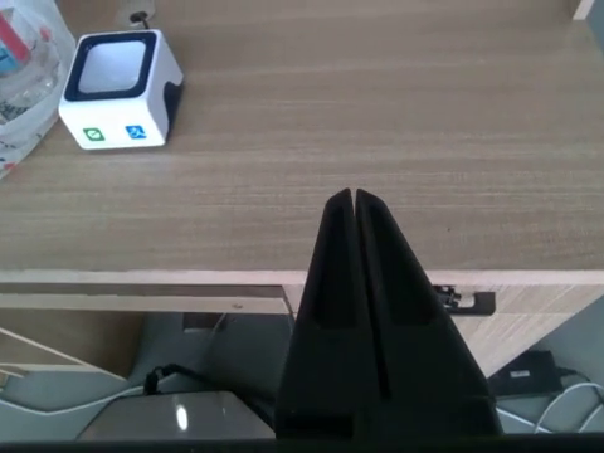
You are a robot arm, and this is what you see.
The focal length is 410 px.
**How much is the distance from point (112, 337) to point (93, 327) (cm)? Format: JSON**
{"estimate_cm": 9.0}

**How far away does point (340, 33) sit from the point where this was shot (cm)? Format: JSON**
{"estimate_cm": 58.6}

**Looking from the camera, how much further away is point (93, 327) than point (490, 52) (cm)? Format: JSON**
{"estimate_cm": 43.8}

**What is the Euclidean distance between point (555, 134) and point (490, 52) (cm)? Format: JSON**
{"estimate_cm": 15.9}

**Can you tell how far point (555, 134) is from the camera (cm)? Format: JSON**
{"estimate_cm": 44.7}

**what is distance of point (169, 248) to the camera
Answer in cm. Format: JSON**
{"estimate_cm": 39.7}

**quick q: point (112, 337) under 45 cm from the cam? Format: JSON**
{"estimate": false}

